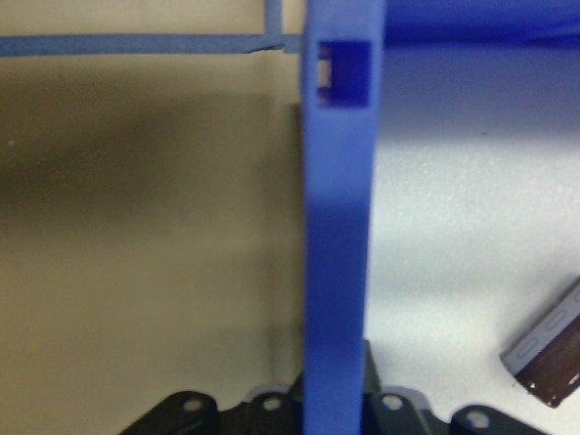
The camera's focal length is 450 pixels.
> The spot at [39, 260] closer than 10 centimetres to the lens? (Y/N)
N.
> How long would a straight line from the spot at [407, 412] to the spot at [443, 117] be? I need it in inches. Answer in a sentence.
As the crow flies, the spot at [407, 412] to the spot at [443, 117] is 4.8 inches.
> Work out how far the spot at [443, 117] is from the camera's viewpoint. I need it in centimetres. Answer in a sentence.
The spot at [443, 117] is at a depth of 18.6 centimetres.
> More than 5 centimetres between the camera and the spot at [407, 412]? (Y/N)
Y.
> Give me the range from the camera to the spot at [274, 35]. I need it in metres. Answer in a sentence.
The spot at [274, 35] is at a depth of 0.241 metres.
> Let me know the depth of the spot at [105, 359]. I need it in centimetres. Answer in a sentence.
In this image, the depth of the spot at [105, 359] is roughly 26.3 centimetres.
